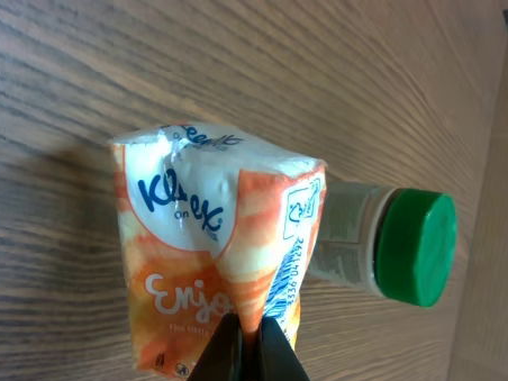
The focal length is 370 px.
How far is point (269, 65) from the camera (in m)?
0.209
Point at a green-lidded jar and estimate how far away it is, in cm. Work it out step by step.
Pixel: (388, 225)
Edge pixels: (374, 294), (398, 187)
Size in pixels = sqrt((398 - 374)^2 + (294 - 187)^2) = 110 px
Physical size ≈ 6.2 cm
Depth = focal length * physical size / size in pixels = 370 * 6.2 / 110 = 20.9 cm
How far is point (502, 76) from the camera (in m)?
0.612
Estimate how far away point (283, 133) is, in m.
0.226
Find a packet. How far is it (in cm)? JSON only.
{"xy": [220, 194], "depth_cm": 8.1}
